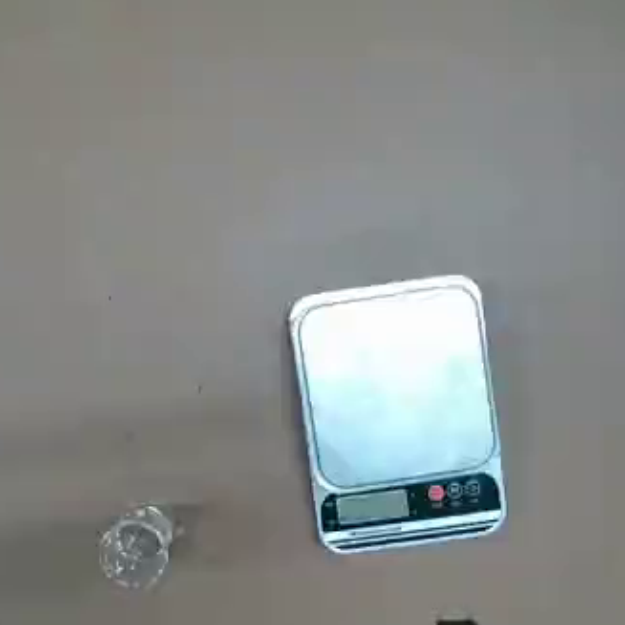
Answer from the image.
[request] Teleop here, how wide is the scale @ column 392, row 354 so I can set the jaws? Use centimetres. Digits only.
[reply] 14.2
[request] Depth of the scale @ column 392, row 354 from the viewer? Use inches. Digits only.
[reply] 22.0
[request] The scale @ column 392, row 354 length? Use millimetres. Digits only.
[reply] 207
